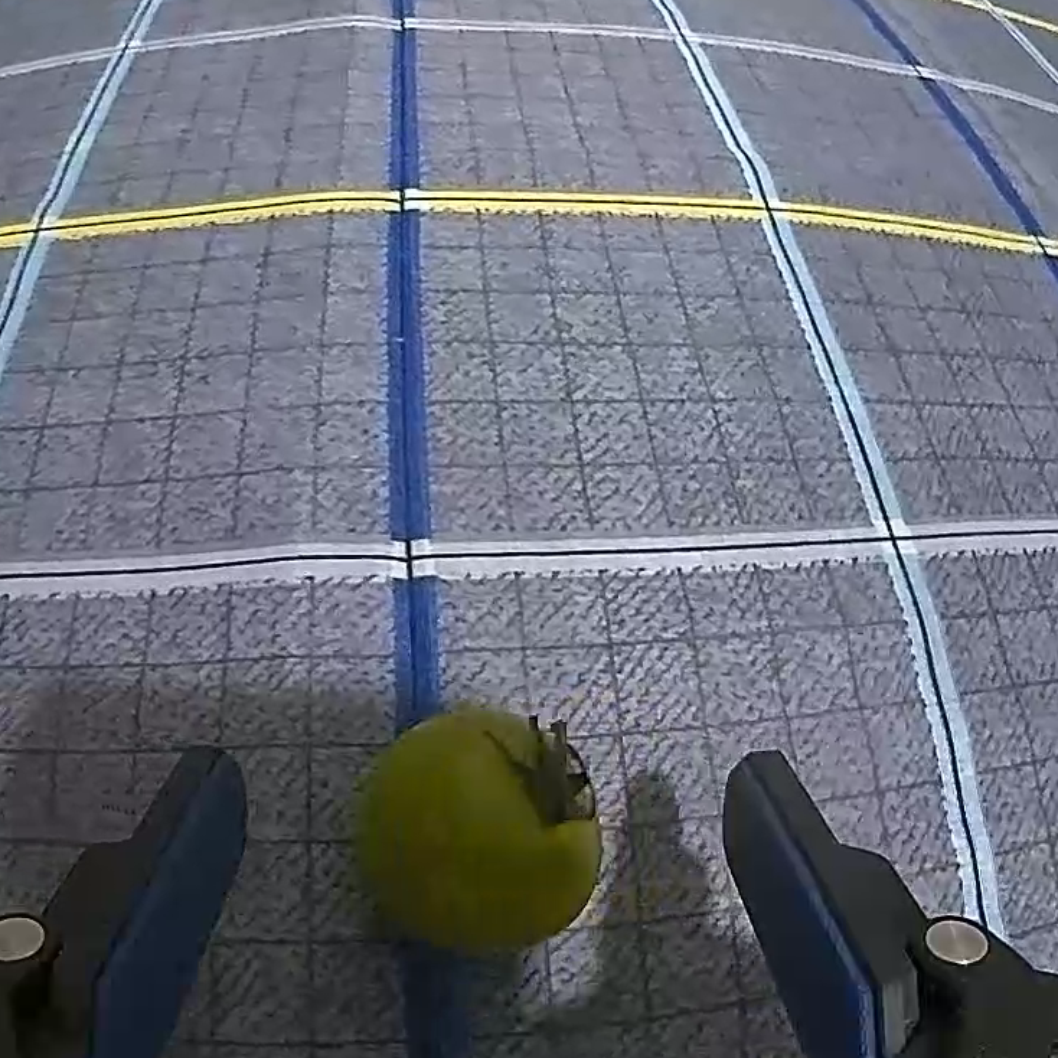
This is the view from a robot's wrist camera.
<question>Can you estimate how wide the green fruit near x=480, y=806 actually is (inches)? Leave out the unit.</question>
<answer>1.3</answer>
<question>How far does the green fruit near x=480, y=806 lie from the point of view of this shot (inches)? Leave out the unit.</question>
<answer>4.4</answer>
